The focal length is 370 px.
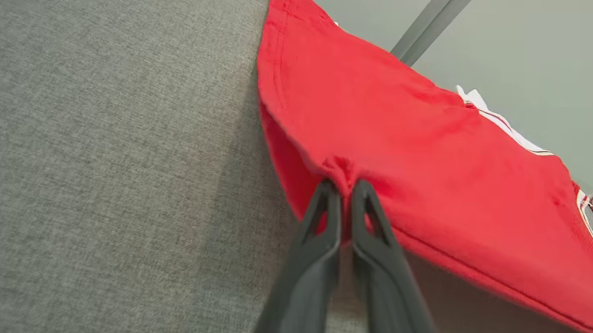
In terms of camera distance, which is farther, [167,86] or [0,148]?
[167,86]

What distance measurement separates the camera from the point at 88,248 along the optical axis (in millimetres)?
128

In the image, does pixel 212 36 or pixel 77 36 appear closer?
pixel 77 36

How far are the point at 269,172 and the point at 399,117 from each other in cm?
13.2

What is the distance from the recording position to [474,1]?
0.646 metres

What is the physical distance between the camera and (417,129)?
270mm

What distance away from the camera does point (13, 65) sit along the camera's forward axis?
0.154 m

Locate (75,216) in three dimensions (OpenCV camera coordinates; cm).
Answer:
(-7.5, 1.7, 13.1)

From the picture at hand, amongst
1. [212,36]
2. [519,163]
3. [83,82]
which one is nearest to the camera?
[83,82]

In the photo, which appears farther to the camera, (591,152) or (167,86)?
(591,152)

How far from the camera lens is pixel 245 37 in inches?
9.87

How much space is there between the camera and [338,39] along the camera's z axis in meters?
0.305

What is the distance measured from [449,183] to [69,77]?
220 mm

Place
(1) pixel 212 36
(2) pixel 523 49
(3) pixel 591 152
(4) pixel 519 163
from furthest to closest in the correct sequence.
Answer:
(3) pixel 591 152 → (2) pixel 523 49 → (4) pixel 519 163 → (1) pixel 212 36

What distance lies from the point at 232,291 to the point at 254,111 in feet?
0.332

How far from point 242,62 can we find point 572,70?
2.603 ft

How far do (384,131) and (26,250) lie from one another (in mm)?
198

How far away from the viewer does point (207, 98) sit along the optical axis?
7.65 inches

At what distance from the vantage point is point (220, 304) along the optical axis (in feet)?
0.450

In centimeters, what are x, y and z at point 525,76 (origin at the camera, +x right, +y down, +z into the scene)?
(48.7, -19.4, 72.9)

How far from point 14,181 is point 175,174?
53mm

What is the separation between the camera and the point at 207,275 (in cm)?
14.1

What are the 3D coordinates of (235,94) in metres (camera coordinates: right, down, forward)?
(-0.033, -0.040, 0.207)
